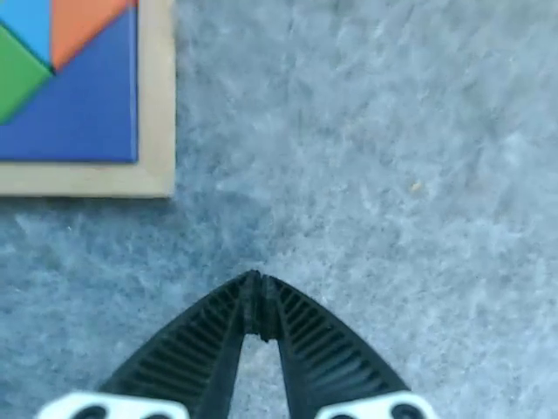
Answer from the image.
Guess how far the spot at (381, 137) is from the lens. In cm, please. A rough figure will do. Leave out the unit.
13
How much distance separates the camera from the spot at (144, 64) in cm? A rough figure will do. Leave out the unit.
12
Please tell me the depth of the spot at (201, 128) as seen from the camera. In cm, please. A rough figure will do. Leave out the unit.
13
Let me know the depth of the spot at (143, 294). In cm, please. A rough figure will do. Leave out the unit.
13
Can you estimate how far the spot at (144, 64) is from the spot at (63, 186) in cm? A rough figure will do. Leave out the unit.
4
